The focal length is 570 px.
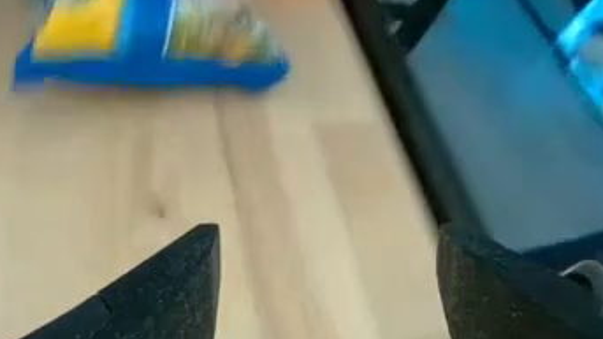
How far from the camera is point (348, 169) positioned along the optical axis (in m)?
0.268

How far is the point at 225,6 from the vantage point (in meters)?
0.252

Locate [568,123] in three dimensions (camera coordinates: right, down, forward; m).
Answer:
(0.919, -0.159, 1.998)

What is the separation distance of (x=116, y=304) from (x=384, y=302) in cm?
17.3

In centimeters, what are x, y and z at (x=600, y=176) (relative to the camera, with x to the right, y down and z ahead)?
(95.9, 2.1, 187.3)

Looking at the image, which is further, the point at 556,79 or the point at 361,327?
the point at 556,79

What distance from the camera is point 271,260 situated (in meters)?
0.222

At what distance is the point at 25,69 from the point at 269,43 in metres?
0.109

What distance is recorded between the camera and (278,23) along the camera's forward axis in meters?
0.317

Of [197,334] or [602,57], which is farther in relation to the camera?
[602,57]

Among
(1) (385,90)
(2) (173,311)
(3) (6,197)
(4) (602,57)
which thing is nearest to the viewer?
(2) (173,311)

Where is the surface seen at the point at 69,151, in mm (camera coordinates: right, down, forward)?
(-90, -7, 216)

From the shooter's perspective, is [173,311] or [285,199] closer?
[173,311]

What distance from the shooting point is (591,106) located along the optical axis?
7.040 ft

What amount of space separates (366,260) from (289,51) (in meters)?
0.125

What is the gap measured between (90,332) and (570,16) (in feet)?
9.117

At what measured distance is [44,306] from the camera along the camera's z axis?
17.9 centimetres

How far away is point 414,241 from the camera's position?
25.7 centimetres

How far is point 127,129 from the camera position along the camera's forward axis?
0.234m

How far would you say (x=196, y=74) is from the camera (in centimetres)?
25.1

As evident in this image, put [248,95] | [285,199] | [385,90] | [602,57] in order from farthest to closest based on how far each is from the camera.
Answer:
[602,57] → [385,90] → [248,95] → [285,199]

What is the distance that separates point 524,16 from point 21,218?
8.330 feet

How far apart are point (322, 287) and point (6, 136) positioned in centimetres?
13.4
